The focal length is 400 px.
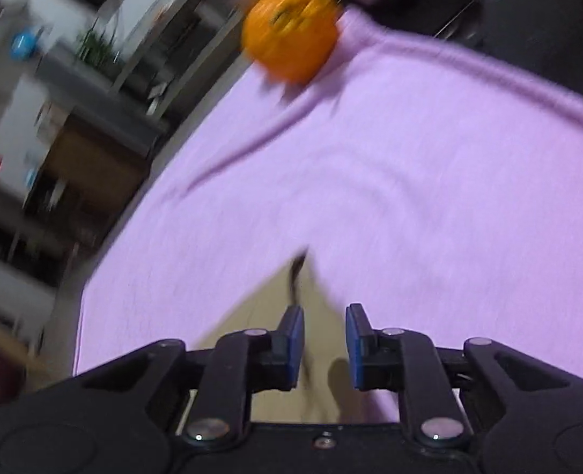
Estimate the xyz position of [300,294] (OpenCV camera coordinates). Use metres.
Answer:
(0.005, 0.034, 0.233)

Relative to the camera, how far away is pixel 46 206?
7.438ft

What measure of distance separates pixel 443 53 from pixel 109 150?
2.310 m

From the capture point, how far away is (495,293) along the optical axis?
0.152 m

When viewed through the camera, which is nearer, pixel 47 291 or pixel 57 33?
pixel 57 33

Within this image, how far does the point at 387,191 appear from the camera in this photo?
0.754 ft

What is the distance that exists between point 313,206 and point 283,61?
0.150m

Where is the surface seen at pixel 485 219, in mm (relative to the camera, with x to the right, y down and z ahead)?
(91, -8, 171)

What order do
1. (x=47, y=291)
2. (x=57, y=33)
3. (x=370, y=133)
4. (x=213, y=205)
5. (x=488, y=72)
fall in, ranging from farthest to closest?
(x=47, y=291)
(x=57, y=33)
(x=213, y=205)
(x=370, y=133)
(x=488, y=72)

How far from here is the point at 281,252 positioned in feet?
0.924

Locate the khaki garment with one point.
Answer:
(265,305)

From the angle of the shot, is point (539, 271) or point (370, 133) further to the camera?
point (370, 133)

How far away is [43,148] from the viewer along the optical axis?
2313mm

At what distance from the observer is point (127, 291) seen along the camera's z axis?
500mm

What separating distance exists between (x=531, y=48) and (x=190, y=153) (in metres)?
0.456

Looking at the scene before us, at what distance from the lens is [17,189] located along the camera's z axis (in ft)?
8.047

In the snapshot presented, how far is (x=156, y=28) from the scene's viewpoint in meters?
1.888
